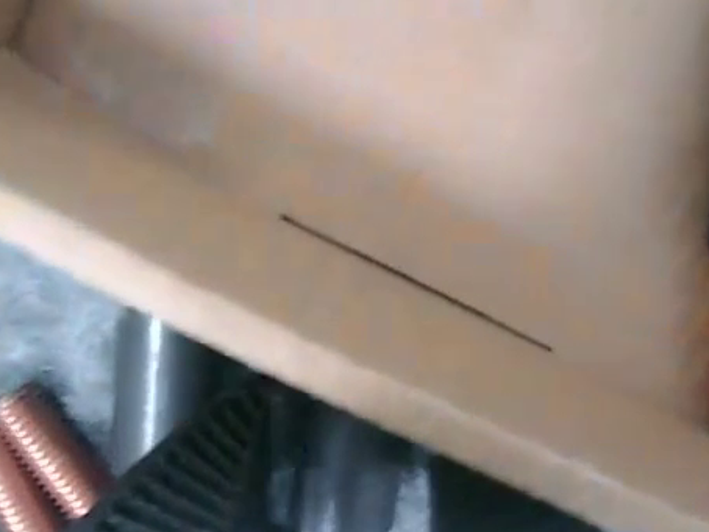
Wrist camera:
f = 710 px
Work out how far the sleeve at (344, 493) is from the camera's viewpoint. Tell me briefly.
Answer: The depth is 122 millimetres.
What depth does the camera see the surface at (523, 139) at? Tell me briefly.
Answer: That's 117 millimetres.
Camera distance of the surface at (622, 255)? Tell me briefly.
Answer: The surface at (622, 255) sits about 119 millimetres away.
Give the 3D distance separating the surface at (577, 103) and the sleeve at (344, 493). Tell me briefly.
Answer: It's about 76 millimetres.
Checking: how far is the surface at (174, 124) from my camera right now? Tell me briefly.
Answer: 121 millimetres, roughly.
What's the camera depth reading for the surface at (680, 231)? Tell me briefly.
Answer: It's about 118 millimetres away.
